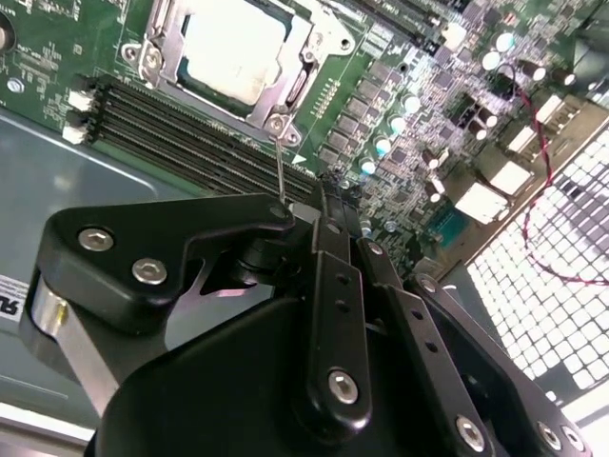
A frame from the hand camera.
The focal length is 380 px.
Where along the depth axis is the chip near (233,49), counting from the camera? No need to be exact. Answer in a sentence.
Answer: It's roughly 18 centimetres from the lens.
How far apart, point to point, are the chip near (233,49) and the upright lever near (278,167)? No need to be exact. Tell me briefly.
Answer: Roughly 7 centimetres.
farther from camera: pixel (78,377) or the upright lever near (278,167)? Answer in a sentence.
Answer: The upright lever near (278,167) is the farther one.
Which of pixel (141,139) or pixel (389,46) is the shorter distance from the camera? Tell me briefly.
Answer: Should be pixel (389,46).
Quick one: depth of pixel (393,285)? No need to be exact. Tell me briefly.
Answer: About 11 centimetres.
